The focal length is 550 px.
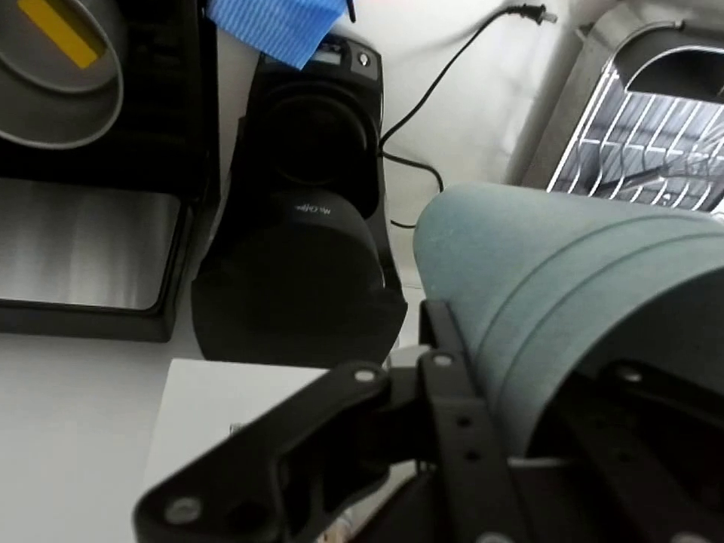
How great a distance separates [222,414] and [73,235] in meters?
0.438

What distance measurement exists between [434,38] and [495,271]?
59.8 cm

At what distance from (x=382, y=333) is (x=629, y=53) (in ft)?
1.309

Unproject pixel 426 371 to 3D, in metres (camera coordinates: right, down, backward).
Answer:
(0.014, 0.022, -0.123)

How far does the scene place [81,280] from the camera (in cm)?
59.4

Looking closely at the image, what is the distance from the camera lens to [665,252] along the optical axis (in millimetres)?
108

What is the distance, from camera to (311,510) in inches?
4.09

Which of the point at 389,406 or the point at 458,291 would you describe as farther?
the point at 458,291

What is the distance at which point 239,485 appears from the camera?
8.9 cm

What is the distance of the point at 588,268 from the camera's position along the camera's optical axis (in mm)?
112

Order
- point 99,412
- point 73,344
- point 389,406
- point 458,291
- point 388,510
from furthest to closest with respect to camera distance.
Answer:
1. point 73,344
2. point 99,412
3. point 458,291
4. point 389,406
5. point 388,510

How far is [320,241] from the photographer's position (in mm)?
480

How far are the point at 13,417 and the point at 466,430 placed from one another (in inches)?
25.84

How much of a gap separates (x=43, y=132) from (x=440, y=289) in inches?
24.20

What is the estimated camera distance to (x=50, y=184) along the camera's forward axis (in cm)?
66.7

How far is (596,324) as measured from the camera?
10.2cm

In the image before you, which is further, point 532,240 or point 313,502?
point 532,240

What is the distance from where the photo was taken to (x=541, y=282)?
0.118 metres

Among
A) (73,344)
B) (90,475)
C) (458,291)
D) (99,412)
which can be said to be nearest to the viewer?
(458,291)

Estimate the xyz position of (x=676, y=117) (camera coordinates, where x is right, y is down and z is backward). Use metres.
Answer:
(0.383, -0.188, -0.679)

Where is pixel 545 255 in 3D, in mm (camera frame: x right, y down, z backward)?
(41, -4, -123)

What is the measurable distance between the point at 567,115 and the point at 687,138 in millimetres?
155

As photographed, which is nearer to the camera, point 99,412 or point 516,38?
point 99,412
